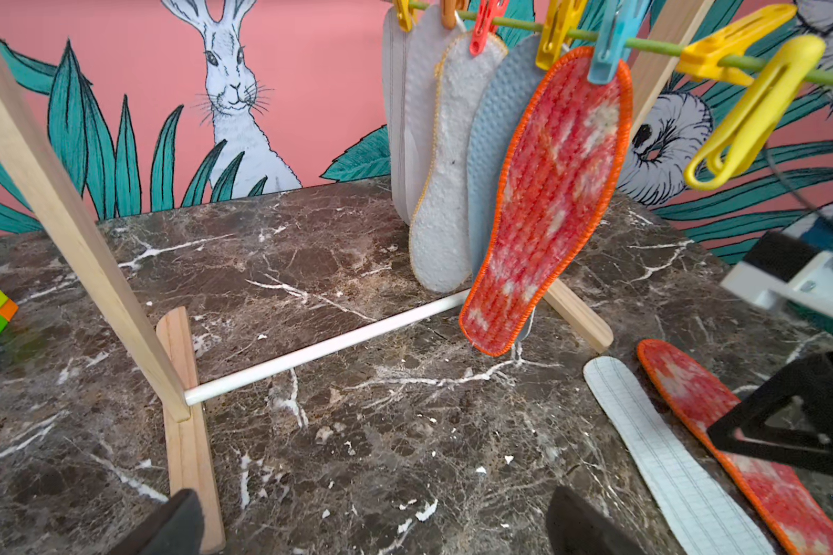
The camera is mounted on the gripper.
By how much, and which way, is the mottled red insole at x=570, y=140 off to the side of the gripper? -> Right by 12.6 cm
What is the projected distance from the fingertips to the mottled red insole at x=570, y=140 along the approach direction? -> 18.1 cm
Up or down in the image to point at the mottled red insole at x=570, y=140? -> Up
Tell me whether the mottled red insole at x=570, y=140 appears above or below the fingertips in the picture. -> Above
